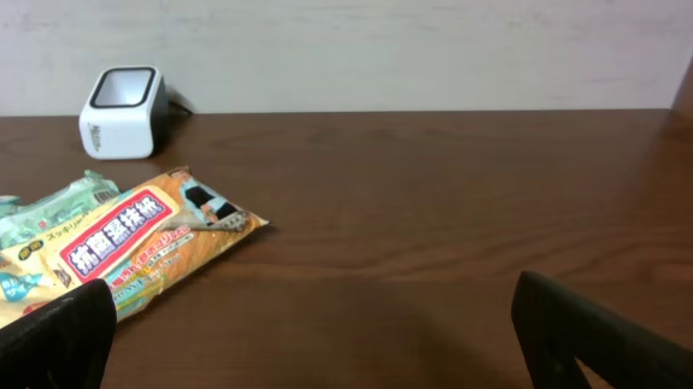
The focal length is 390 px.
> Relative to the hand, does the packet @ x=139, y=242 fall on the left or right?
left
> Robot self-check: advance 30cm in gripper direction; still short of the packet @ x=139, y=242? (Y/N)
N
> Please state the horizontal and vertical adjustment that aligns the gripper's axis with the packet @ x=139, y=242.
left 12.9cm, then down 10.3cm
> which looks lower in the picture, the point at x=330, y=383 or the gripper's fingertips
the point at x=330, y=383
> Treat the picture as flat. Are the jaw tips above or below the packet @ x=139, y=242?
below
